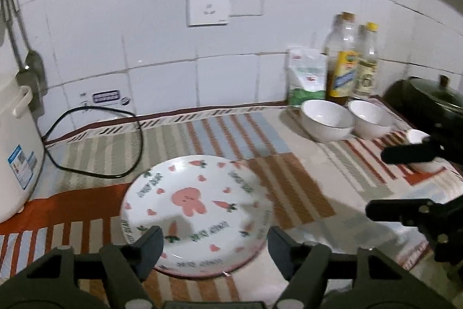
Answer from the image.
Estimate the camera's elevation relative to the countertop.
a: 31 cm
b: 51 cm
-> a
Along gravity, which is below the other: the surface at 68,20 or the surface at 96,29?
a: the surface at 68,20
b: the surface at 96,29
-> b
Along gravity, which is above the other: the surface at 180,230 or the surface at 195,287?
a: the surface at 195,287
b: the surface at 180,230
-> b
